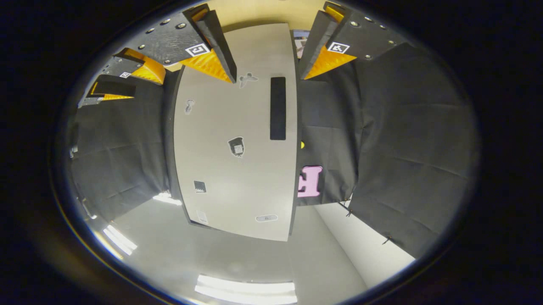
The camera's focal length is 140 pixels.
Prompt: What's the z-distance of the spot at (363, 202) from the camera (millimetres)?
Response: 960 mm

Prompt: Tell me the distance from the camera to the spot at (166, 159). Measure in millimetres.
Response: 924 mm

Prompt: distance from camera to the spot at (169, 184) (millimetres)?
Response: 1006 mm

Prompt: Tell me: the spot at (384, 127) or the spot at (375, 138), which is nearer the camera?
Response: The spot at (384, 127)

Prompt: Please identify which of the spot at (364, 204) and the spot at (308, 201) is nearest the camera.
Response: The spot at (364, 204)

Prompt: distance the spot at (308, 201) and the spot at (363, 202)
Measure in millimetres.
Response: 553 mm

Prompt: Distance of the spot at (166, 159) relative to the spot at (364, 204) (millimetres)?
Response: 1836 mm

